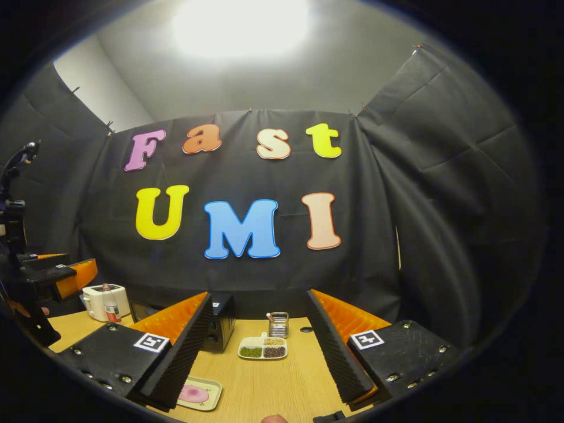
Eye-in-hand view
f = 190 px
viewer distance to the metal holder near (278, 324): 23 in
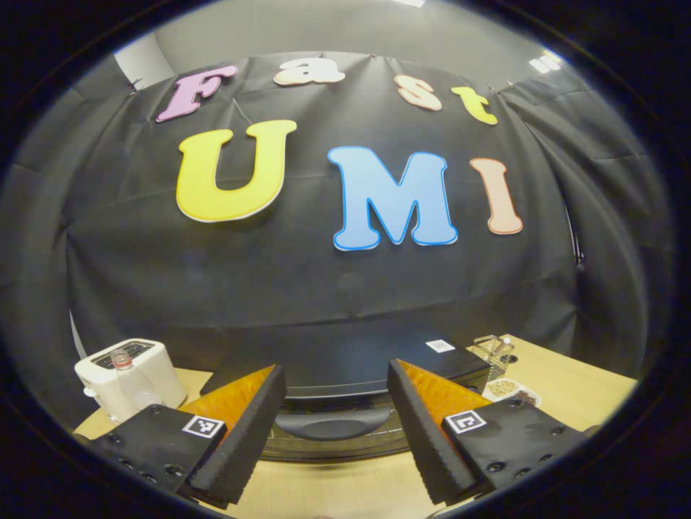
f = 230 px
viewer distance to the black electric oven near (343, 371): 10 in
